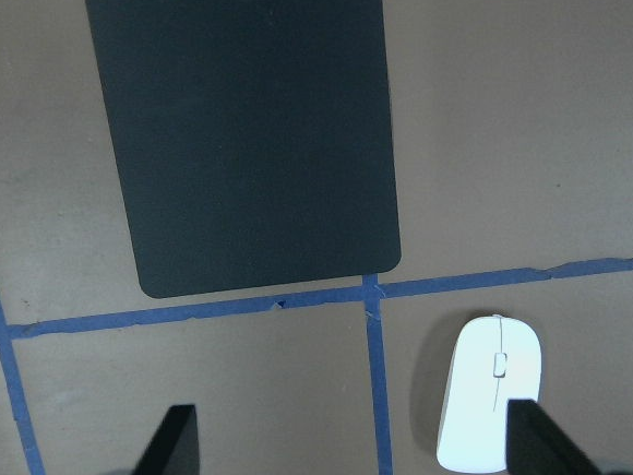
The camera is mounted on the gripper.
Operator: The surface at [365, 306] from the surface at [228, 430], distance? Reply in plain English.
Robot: From the surface at [365, 306] to the surface at [228, 430] it is 12.7 cm.
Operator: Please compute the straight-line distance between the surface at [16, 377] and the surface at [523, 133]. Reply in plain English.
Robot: The actual distance between the surface at [16, 377] and the surface at [523, 133] is close to 35.6 cm.
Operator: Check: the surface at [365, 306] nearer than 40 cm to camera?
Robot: Yep.
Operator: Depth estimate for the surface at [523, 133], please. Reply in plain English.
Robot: From the viewpoint of this photo, the surface at [523, 133] is 30.1 cm away.
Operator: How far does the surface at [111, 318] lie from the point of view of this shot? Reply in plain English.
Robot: The camera is separated from the surface at [111, 318] by 32.2 cm.
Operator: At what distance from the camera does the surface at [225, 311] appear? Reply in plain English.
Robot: The camera sees the surface at [225, 311] at a depth of 32.3 cm.
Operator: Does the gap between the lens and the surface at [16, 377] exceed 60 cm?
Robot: Nope.
